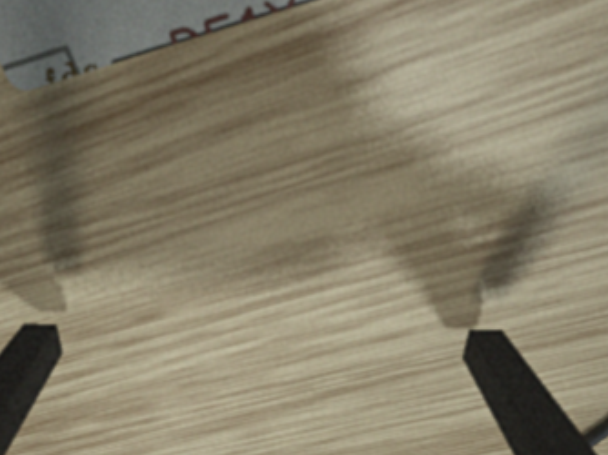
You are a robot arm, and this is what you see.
(1) Estimate the distance between the camera and pixel (168, 348). (in inches) Round it. Say it as you would aloud.
Solution: five inches
(2) Calculate the distance from pixel (168, 348) to pixel (552, 177). (in inches) Round it. Say it as you would aloud.
Solution: four inches
(3) Say how much deeper pixel (364, 386) sits than pixel (552, 177). (in inches) Round it. Say it as you would aloud.
Solution: one inch
(4) distance pixel (10, 106) and pixel (408, 359)
(in inches) Round it. Say it as you would aloud.
Solution: four inches
(5) What's the distance from my viewpoint to pixel (10, 106) in inches? Round it. Say it as you would aloud.
Solution: four inches
(6) What is the distance between the camera and pixel (408, 359) in inches? Round it. Say it as you would aloud.
Solution: five inches
(7) Let me know whether pixel (304, 137) is farther from the camera than 2 inches. (Y/N)
Solution: Y
(8) Where along the depth axis is pixel (42, 414), counting from the camera in inches? Round it. Say it as you would aloud.
Solution: six inches
